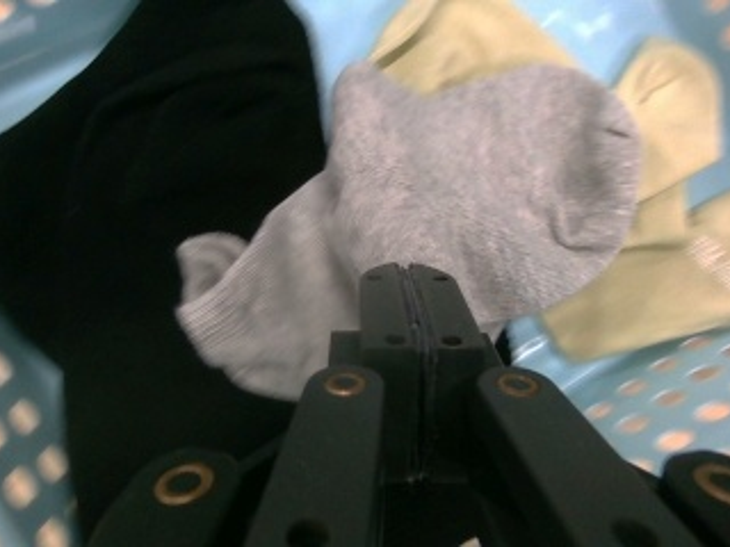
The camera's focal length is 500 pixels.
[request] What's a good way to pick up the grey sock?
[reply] Pinch a fold and lift gently
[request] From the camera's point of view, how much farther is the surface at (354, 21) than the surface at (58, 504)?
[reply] 5.0 cm
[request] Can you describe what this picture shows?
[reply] A black gripper reaches over a grey sock lying with black and yellowish-beige fabric items in a light blue basket with holes.
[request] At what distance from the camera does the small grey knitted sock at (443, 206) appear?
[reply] 13.9 cm
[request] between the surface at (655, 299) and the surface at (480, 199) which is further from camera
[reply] The surface at (655, 299)
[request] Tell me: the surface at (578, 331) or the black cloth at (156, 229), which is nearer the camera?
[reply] The black cloth at (156, 229)
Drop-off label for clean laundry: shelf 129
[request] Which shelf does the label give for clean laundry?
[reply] The label says shelf 129.
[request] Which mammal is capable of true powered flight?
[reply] The bat
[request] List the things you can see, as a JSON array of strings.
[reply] ["grey sock", "black cloth", "yellowish-beige fabric items", "light blue basket with holes", "black gripper"]
